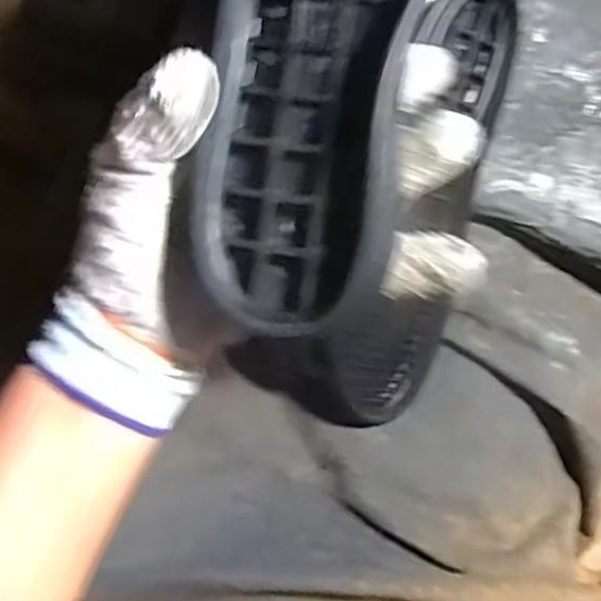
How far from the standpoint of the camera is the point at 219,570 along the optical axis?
485 mm

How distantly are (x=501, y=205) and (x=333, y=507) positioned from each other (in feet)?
0.73

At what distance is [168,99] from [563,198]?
0.31 m

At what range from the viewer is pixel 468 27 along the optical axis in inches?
16.79

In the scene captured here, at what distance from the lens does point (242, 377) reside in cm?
53.1

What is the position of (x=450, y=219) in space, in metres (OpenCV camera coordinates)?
(0.098, -0.055, 0.463)

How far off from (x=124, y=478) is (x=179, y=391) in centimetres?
4.1

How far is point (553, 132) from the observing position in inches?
18.61

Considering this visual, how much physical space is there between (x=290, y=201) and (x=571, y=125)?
0.28 m

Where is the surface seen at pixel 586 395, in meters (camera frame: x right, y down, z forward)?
(0.184, 0.057, 0.474)

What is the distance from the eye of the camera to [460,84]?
433mm

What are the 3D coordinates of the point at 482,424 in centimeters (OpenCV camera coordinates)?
(11.7, 7.5, 47.9)

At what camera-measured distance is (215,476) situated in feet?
1.68

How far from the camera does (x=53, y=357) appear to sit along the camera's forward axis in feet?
1.06

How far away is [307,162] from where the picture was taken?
0.28m

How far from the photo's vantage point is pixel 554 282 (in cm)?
51.2
